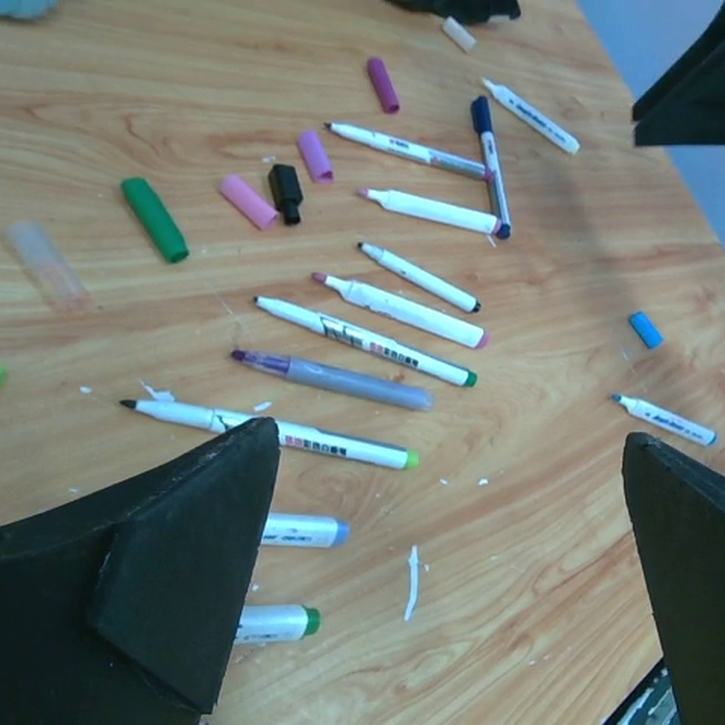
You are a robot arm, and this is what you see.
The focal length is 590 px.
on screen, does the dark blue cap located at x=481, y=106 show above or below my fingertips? Above
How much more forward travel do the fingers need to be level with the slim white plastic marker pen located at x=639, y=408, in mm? About 172 millimeters
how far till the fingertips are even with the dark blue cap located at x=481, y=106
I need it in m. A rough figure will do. About 0.38 meters
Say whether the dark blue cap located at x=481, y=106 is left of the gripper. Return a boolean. False
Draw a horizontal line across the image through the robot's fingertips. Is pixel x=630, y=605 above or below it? Below
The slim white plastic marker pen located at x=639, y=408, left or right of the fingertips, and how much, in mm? Right by 132 millimeters
